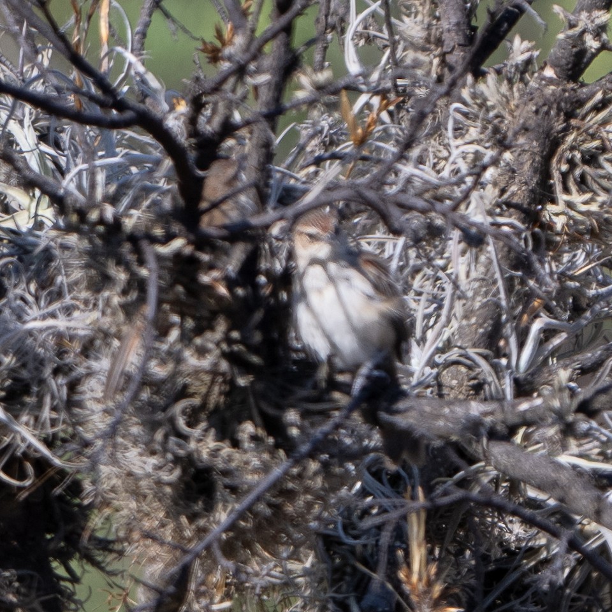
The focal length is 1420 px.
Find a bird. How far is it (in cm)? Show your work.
Pixel: (344, 299)
Edge pixels: (306, 213), (393, 380)
Span in pixels = √((393 - 306)² + (380 - 213)²) = 188 px
Real span ≈ 9.5 cm
Distance = focal length · real span / span in pixels = 1420 · 9.5 / 188 = 71.8 cm
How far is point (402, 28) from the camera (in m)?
0.84
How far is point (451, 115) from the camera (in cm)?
77.4
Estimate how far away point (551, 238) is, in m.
0.78
